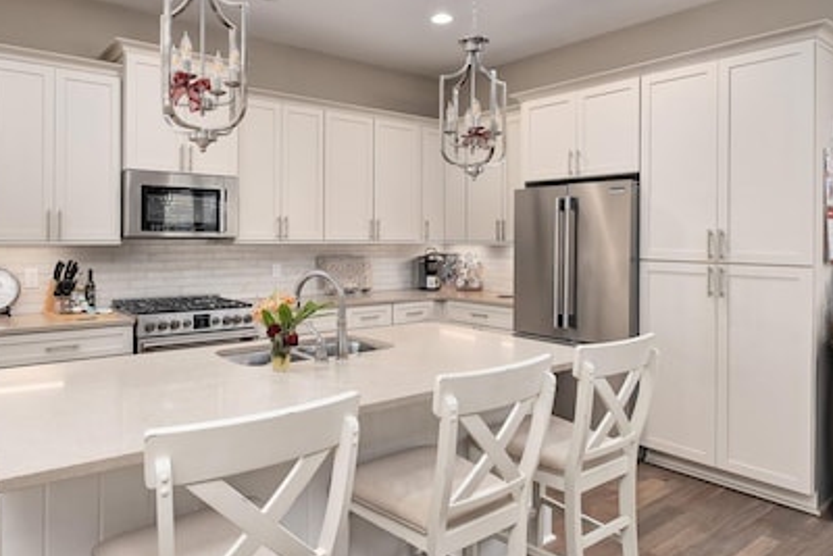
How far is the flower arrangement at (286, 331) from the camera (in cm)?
221.1
